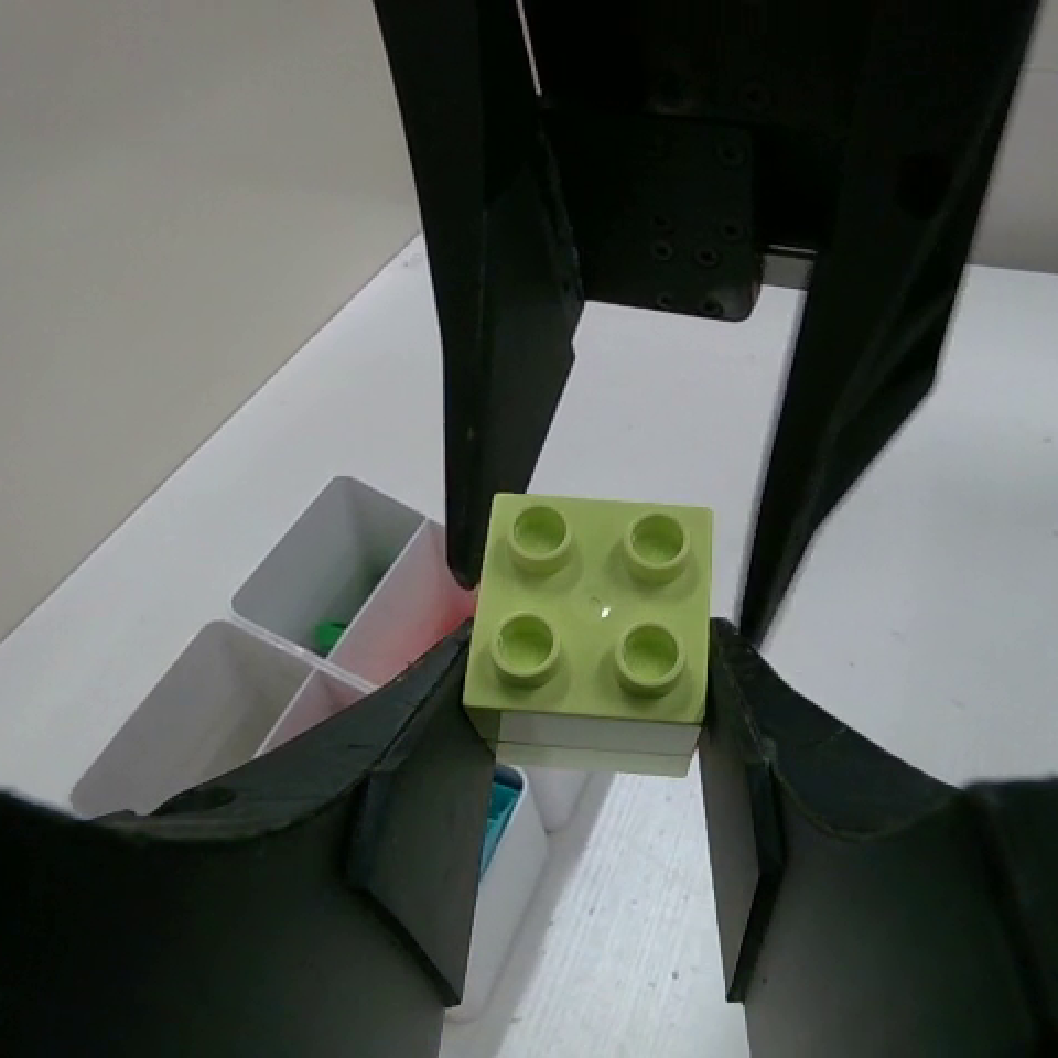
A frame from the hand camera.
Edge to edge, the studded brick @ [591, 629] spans 3.1 cm.
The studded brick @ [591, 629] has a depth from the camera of 11.4 cm.
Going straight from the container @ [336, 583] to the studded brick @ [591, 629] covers 36.6 cm.
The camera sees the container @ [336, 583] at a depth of 44.9 cm.
